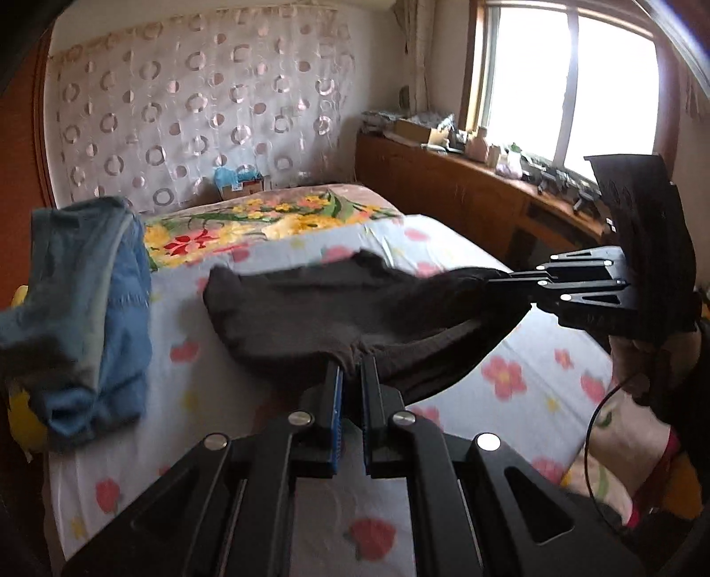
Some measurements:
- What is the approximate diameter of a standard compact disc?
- A standard compact disc is approximately 12 centimetres in diameter.
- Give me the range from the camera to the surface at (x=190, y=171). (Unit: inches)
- about 59.6 inches
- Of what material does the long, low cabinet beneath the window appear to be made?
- The cabinet appears to be made of wood.
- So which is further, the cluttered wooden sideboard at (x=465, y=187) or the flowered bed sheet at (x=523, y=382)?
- the cluttered wooden sideboard
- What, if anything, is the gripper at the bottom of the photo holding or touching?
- The gripper appears to be grasping the near edge of a dark piece of fabric.
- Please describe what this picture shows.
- The picture shows two black grippers handling a dark piece of cloth on a surface with a light patterned covering, with folded blue garments to the left and a cluttered wooden cabinet beneath a bright window in the background.
